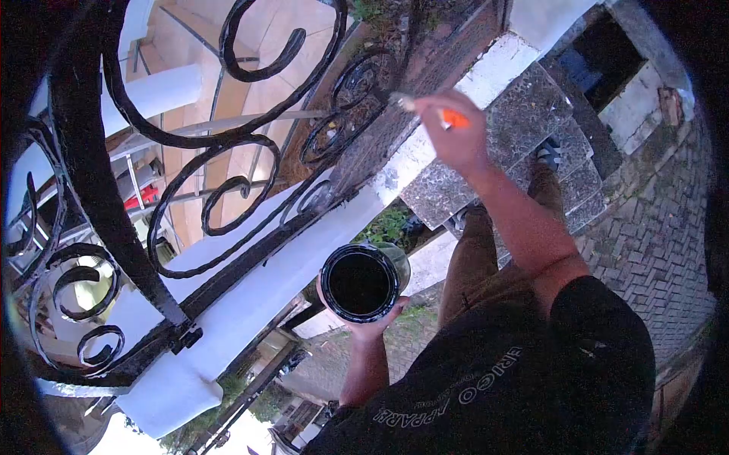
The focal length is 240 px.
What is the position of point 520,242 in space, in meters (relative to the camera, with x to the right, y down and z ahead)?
(0.225, 0.008, 0.287)

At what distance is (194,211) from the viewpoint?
1933mm

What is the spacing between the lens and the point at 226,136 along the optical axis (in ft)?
0.572

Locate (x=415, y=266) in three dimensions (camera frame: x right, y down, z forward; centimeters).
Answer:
(45.9, 26.4, 207.2)

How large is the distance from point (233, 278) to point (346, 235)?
0.518 metres

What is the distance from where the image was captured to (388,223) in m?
2.263

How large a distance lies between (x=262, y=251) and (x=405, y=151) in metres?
0.669

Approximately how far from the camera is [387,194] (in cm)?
104.3

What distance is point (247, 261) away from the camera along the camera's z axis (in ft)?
1.629

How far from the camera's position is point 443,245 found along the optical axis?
73.48 inches

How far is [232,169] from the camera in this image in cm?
144.4

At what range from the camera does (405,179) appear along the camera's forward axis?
967 mm

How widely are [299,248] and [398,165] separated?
1.742 ft

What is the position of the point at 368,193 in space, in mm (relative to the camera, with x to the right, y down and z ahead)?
(17, -194, 1024)

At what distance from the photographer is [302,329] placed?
429.2cm
